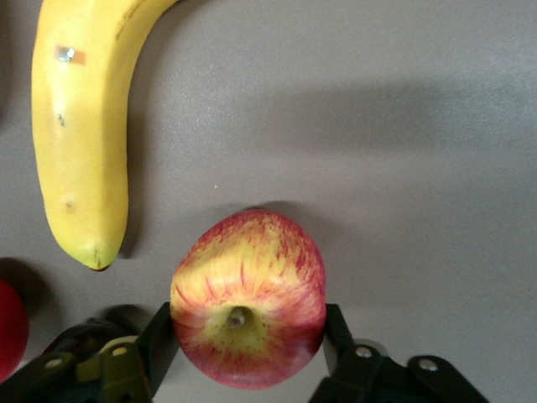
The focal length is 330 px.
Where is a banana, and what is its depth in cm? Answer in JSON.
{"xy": [90, 41], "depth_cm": 13.1}
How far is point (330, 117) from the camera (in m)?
0.164
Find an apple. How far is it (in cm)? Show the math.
Position in the image: (248, 301)
Edges: (170, 299), (325, 299)
Span in the image = 325 − 170 = 155 px
Real span ≈ 6.3 cm
Depth = focal length × real span ÷ span in the image = 330 × 6.3 ÷ 155 = 13.4 cm
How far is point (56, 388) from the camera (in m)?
0.097
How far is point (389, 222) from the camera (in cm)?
17.5
